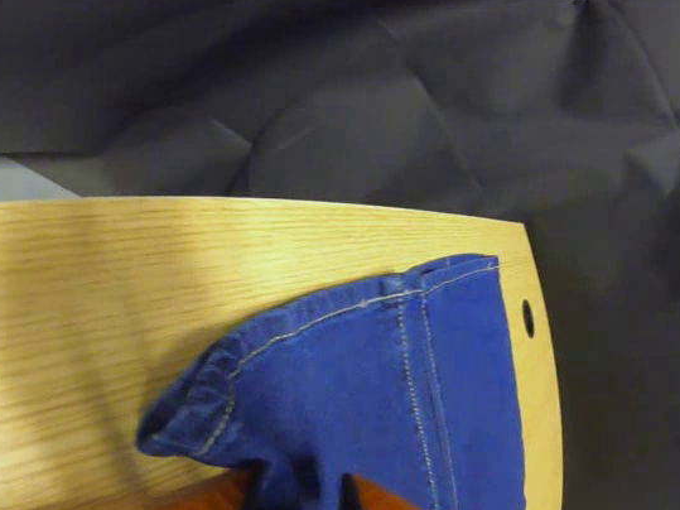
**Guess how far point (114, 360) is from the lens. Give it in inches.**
4.4 in

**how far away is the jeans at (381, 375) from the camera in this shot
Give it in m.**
0.206 m

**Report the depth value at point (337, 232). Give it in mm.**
224 mm

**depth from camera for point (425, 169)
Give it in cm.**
69.0 cm

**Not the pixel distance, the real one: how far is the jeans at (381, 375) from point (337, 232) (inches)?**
3.6 in

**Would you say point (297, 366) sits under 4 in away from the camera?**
no

